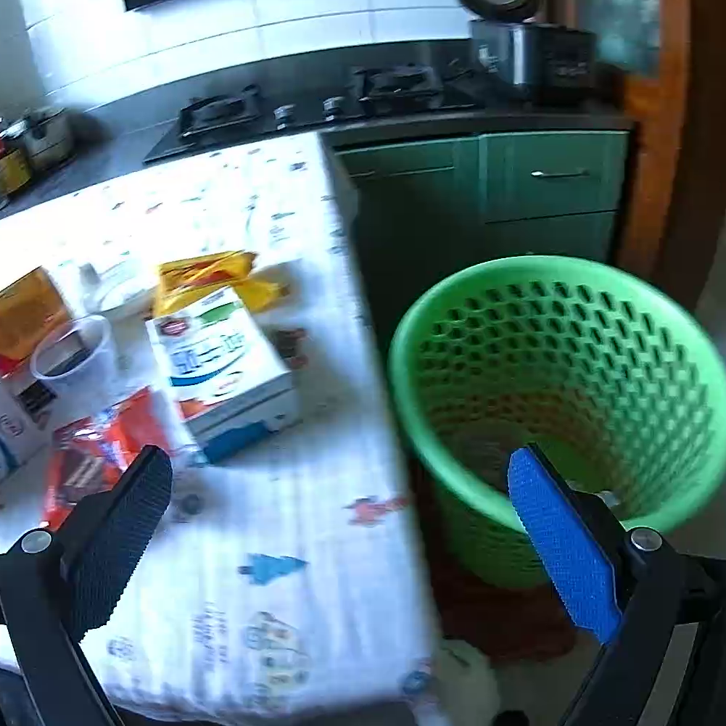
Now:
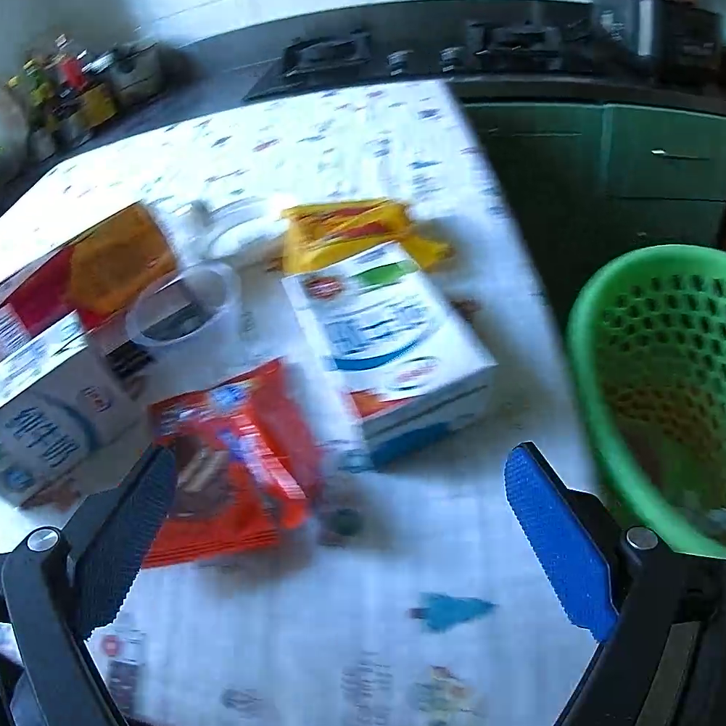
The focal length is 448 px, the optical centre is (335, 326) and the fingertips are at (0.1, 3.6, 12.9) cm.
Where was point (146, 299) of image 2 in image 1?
[47, 347]
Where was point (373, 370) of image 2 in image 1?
[199, 384]
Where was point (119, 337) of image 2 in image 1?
[27, 379]
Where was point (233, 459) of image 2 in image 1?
[108, 461]
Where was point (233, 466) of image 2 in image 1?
[108, 466]
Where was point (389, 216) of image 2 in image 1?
[233, 265]
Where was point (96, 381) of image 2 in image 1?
[10, 411]
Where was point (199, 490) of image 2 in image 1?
[83, 486]
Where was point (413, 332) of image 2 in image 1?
[233, 354]
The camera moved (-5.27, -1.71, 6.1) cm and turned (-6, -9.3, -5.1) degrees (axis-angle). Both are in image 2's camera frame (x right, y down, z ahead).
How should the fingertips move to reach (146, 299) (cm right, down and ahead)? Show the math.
Match in image 1: (47, 347)
Lens distortion: noticeable, but triangulation still works here
Without the rotation = (47, 347) rotated by (6, 9.3, 5.1) degrees = (141, 280)
Parallax in y = 280 − 299 = -19 px
Pixels from centre = 280 − 326 = -46 px
Depth = (focal length × move down − pixels from centre × move ahead) / parallax = (448 × (-1.71) − (-46) × 6.1) / (-19) = (-766.08 − (-280.6)) / (-19) = -485.48 / (-19) = 25.6 cm
Right of the camera ≈ -11.6 cm
Down from the camera ≈ -1.7 cm
Offset = (right, down, depth) − fingertips = (-11.6, -1.7, 25.6) − (0.1, 3.6, 12.9) = (-11.7, -5.3, 12.7) cm
Between the fingers? no
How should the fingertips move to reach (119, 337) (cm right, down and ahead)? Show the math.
Match in image 1: (27, 379)
Lens distortion: too large to triangulate
Depth by eye ≈ 26.8 cm
Right of the camera ≈ -14.1 cm
Down from the camera ≈ 0.7 cm
Offset = (right, down, depth) − fingertips = (-14.1, 0.7, 26.8) − (0.1, 3.6, 12.9) = (-14.2, -2.9, 13.9) cm
Between the fingers? no
